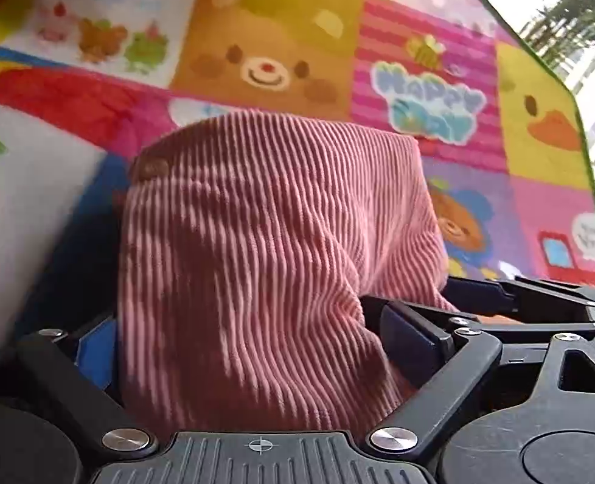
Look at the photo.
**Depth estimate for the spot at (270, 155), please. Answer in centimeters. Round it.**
16 centimeters from the camera.

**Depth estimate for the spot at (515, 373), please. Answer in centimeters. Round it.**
9 centimeters from the camera.

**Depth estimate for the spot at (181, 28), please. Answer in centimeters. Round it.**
45 centimeters from the camera.

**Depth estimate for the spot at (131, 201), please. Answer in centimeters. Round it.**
15 centimeters from the camera.

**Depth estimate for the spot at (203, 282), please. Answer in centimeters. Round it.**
13 centimeters from the camera.

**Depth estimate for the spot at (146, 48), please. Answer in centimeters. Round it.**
44 centimeters from the camera.

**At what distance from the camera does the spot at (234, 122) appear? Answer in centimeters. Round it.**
About 16 centimeters from the camera.

